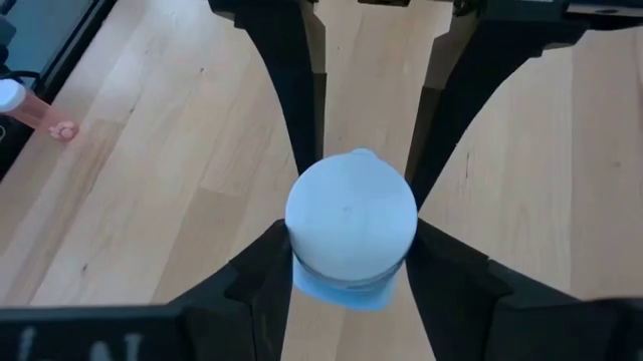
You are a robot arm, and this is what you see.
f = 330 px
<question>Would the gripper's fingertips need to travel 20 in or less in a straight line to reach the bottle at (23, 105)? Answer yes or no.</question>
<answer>Yes</answer>
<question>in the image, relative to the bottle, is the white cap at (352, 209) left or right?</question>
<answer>Right</answer>
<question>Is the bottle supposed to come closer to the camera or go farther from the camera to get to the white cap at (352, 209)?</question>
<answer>Closer</answer>
